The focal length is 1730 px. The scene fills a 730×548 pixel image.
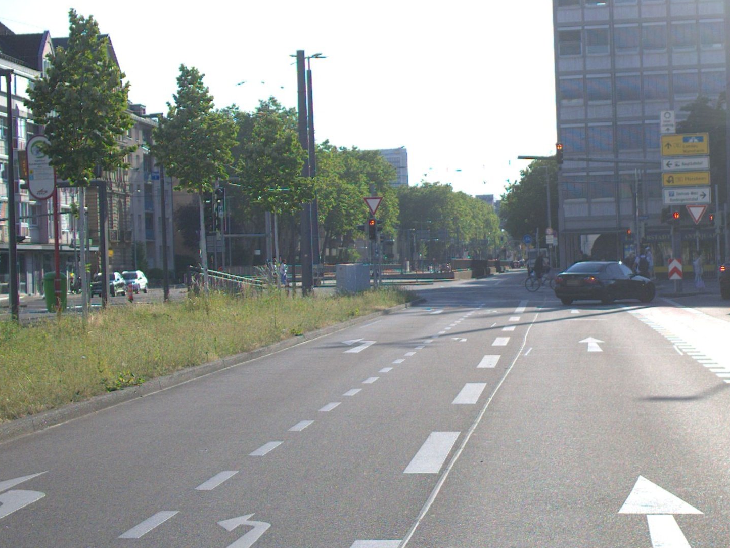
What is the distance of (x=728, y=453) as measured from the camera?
1375cm

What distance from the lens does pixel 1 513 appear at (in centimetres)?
1068

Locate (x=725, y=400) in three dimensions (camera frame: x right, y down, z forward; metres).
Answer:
(3.92, 1.37, 18.78)

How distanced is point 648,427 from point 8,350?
10.5 metres

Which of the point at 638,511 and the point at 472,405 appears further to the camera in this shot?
the point at 472,405

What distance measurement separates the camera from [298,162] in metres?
48.2

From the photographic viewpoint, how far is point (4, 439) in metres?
14.4

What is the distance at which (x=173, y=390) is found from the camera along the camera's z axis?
798 inches

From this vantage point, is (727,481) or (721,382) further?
(721,382)

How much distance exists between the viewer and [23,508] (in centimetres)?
1098

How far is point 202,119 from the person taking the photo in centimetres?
3871

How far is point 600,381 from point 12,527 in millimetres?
12423

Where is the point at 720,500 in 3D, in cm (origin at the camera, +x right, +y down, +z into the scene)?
(227, 144, 1104)

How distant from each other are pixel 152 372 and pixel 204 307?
674 inches

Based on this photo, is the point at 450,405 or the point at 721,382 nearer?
the point at 450,405

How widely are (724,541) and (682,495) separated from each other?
6.00 feet

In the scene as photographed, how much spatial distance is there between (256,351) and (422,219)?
41655mm

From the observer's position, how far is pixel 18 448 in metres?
14.4

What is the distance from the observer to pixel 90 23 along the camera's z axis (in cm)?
2897

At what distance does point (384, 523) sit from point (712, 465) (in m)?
3.76

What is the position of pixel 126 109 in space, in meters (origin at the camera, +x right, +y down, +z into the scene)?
(-3.93, -2.70, 28.60)

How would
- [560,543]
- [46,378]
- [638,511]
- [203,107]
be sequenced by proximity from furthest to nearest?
[203,107]
[46,378]
[638,511]
[560,543]

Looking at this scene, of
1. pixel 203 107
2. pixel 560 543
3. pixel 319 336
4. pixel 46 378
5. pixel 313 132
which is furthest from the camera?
pixel 313 132
